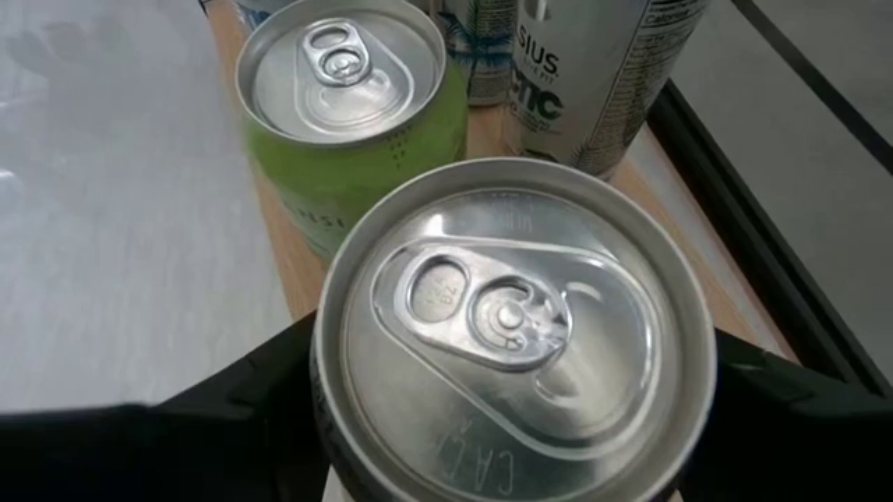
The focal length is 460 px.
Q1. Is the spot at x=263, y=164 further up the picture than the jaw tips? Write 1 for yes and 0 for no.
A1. 1.

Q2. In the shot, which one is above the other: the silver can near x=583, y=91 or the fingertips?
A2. The silver can near x=583, y=91 appears above the fingertips in the shot.

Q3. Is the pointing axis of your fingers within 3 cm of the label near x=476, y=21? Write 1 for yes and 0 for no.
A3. 0

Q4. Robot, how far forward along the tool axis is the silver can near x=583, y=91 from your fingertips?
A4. 6.9 cm more.

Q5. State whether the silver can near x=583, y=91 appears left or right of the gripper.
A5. Right, judging by the image.

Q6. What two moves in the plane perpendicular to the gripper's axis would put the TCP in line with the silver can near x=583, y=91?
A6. Go 3.6 cm right and 5.2 cm up.

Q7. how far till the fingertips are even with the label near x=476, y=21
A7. About 14.5 cm, forward only.

